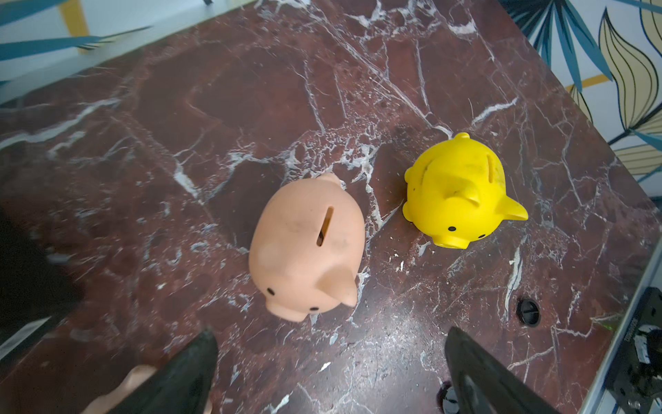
In a left-to-right scan of the image, is the bright yellow plastic pig met before or after the midpoint? after
In a selfie-style mirrored version of this photo, is the bright yellow plastic pig on the left side? yes
